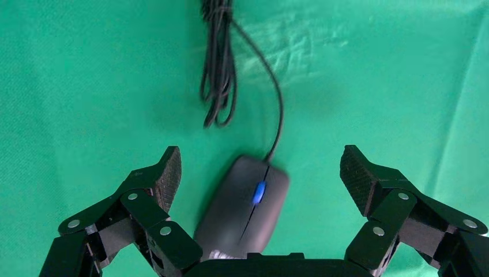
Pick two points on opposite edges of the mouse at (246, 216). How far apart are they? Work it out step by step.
True size ≈ 5.7 cm
Opposite edges: (212, 199), (273, 230)
Size in the image = sqrt((273 - 212)^2 + (230 - 199)^2) = 68 px
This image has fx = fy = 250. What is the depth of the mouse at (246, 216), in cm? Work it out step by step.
Distance from the camera = focal length * true size / size in the image = 250 * 5.7 / 68 = 21.0 cm
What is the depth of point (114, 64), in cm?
17.3
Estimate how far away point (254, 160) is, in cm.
19.7
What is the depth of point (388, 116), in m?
0.224
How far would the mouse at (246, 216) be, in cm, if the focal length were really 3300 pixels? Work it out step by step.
Distance from the camera = focal length * true size / size in the image = 3300 * 5.7 / 68 = 276.6 cm
